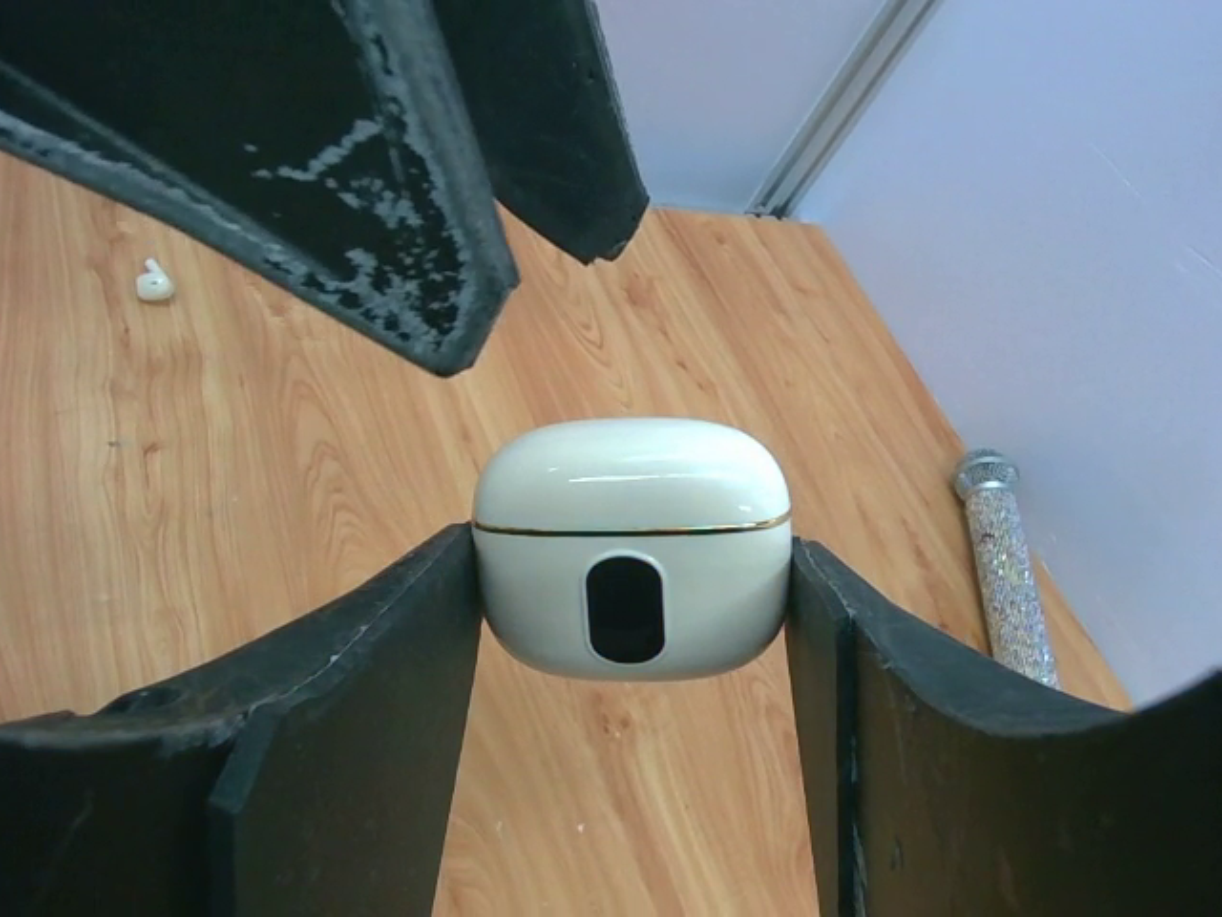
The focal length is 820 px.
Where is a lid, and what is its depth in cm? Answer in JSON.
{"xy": [671, 476], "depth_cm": 12.7}
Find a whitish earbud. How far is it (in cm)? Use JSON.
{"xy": [153, 287], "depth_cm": 44.5}
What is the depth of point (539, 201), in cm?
13.3
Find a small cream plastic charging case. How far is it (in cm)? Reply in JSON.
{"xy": [631, 516], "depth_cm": 12.6}
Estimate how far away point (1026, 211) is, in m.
0.67
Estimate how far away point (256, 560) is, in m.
0.39
